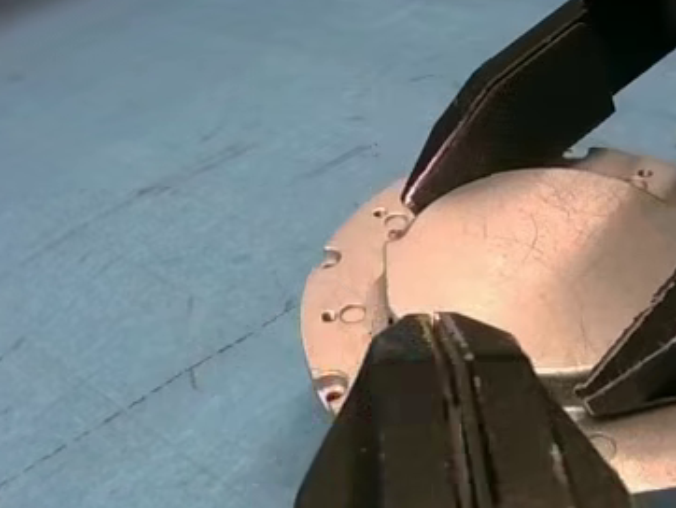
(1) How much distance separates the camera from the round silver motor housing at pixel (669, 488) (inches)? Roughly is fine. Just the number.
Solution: 4
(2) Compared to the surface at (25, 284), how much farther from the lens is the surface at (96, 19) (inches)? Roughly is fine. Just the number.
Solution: 8
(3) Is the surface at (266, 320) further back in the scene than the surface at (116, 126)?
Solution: Nope.
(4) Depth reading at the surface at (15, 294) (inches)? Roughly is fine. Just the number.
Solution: 9
